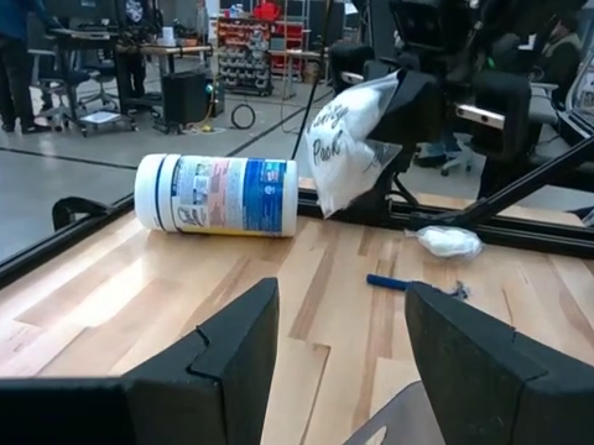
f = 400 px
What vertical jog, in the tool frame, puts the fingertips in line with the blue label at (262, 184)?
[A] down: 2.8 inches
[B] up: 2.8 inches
[A] down: 2.8 inches
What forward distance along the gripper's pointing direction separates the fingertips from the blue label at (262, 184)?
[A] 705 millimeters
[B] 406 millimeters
[B] 406 millimeters
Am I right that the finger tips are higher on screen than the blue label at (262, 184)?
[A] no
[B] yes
[A] no
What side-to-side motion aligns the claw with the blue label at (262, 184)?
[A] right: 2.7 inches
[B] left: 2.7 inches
[B] left: 2.7 inches
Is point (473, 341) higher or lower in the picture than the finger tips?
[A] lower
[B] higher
[A] lower
